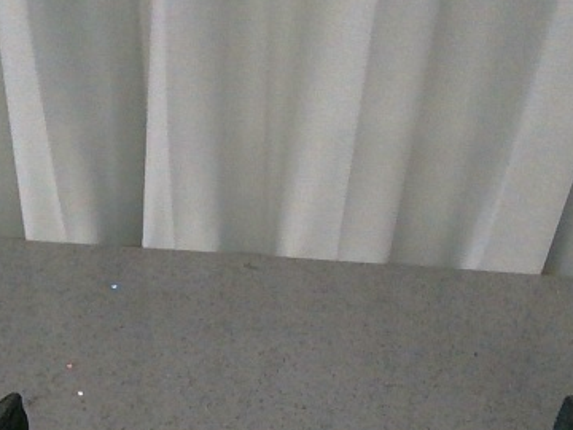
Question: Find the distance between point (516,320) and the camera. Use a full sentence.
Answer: The camera is separated from point (516,320) by 618 mm.

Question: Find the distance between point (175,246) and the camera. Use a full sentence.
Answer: The camera is separated from point (175,246) by 700 mm.

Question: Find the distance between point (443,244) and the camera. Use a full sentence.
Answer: The camera is separated from point (443,244) by 719 mm.

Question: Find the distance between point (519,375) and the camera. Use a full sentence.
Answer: The camera is separated from point (519,375) by 540 mm.

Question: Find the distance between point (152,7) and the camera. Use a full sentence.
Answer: The camera is separated from point (152,7) by 573 mm.

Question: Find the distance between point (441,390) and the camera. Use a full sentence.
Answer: The camera is separated from point (441,390) by 513 mm.

